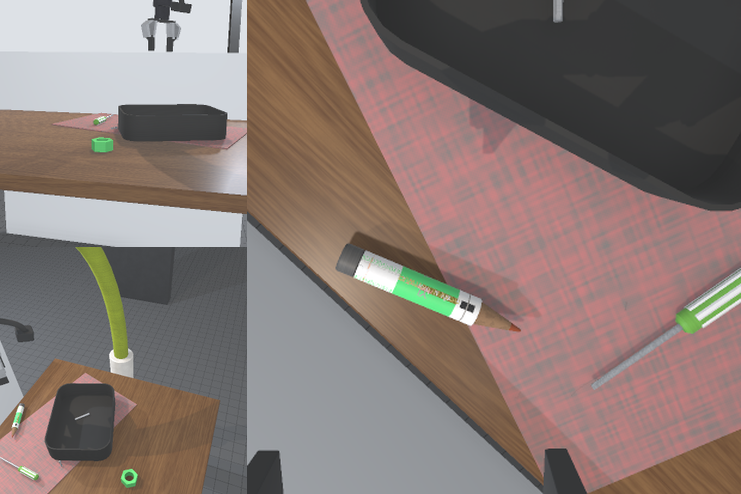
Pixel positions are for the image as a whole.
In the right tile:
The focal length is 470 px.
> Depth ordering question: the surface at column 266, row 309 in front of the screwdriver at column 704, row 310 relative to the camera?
No.
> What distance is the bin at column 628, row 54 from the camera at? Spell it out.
Twenty-eight centimetres.
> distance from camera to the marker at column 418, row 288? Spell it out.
Twenty-nine centimetres.
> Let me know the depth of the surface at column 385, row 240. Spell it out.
Thirty centimetres.
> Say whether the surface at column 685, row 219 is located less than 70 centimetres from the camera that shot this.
Yes.
